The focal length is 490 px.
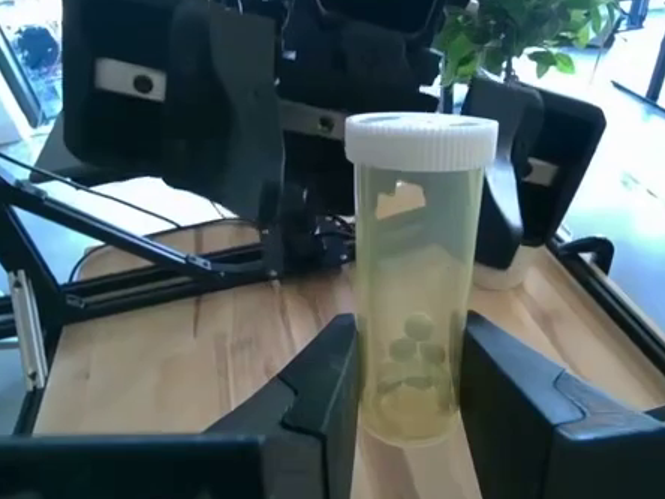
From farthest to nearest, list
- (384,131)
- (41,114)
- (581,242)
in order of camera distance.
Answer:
(41,114) > (581,242) > (384,131)

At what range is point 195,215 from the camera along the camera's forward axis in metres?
0.926

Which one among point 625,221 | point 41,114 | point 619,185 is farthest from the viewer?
point 41,114

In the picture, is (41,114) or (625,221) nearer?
(625,221)

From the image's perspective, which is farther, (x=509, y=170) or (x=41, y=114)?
(x=41, y=114)

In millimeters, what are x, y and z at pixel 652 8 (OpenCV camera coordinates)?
(2478, -1870, 3561)

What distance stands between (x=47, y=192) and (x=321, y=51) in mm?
569

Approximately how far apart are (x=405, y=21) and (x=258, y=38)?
0.191 feet

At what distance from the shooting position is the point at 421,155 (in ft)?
0.258

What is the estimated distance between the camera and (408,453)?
0.512m

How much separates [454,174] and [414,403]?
1.79 inches

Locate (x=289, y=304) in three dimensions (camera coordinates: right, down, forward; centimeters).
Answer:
(-6.0, 8.0, 71.0)

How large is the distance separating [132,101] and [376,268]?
0.348 feet

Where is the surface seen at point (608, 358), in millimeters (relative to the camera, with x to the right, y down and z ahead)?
(341, 135, 573)

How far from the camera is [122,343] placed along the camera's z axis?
2.247ft

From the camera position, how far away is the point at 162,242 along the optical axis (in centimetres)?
86.8

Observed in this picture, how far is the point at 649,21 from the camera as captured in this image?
12.032 ft

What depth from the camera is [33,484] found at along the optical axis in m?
0.037

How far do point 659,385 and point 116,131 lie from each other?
62.0 centimetres

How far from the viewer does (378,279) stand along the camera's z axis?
0.296 feet

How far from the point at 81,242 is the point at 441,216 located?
2.992ft

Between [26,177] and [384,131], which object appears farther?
[26,177]

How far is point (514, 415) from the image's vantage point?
0.070m
